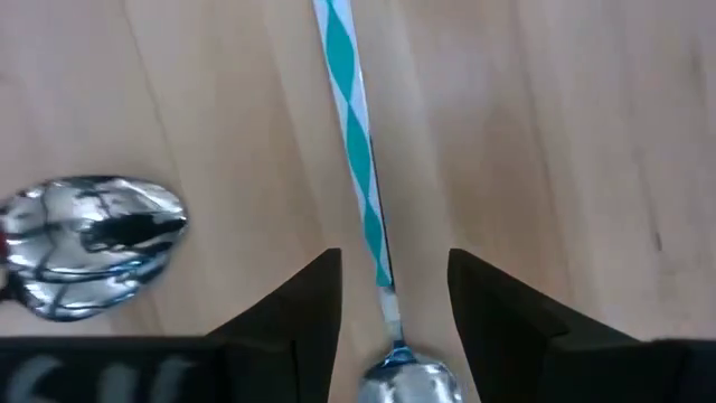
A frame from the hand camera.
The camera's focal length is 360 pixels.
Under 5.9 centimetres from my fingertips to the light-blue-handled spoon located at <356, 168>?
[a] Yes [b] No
a

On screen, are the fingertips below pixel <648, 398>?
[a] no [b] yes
a

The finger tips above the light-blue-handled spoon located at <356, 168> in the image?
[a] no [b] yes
a

